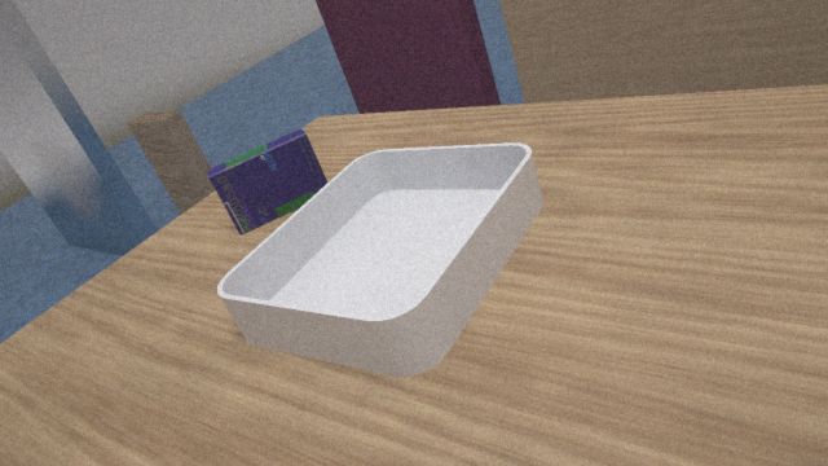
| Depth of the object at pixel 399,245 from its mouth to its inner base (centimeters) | 2.4 |
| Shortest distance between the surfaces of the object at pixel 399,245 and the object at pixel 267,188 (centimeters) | 3.7 |
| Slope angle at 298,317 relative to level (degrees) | 90 |
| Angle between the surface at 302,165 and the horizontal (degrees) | 90 |
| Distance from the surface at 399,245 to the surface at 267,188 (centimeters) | 10.8 |
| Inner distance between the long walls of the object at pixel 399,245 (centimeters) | 10.1 |
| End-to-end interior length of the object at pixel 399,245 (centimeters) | 12.0 |
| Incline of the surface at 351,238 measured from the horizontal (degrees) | 0 |
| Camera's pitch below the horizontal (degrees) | 29 |
